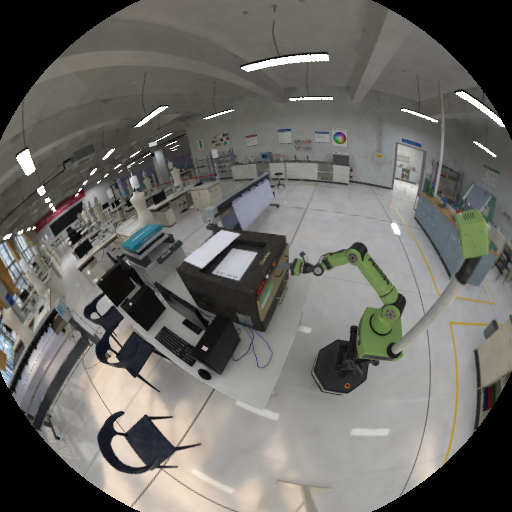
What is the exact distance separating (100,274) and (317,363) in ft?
14.599

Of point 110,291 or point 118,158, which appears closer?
point 110,291

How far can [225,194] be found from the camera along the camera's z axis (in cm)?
622.2

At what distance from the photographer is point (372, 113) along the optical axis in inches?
150.60

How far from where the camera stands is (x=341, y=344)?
3.703ft

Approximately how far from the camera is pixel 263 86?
325.7 cm

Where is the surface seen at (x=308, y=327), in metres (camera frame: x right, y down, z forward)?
(0.610, 0.830, 1.782)

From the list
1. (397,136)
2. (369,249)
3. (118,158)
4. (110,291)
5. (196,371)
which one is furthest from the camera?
(118,158)

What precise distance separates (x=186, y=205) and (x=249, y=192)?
3828 mm

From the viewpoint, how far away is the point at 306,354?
60.21 inches

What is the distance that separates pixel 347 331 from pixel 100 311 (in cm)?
417.7

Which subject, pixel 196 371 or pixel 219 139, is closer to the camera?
pixel 196 371

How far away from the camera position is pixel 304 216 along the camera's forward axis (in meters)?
3.923

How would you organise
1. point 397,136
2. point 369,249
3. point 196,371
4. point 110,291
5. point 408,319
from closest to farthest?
point 196,371 < point 110,291 < point 408,319 < point 369,249 < point 397,136

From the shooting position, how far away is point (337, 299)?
2.009 m

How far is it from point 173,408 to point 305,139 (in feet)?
28.498

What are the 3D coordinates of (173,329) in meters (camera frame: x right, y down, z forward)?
(-0.651, 0.580, 1.141)

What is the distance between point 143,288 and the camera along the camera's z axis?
3.694 feet

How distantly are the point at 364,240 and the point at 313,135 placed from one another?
551.1 cm

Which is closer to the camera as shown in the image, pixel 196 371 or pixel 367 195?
pixel 196 371

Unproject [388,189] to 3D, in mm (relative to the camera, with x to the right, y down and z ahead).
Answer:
(5834, -2928, 5444)

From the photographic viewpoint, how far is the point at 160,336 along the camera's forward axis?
1.068 m

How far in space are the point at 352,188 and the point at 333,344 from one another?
244.16 inches
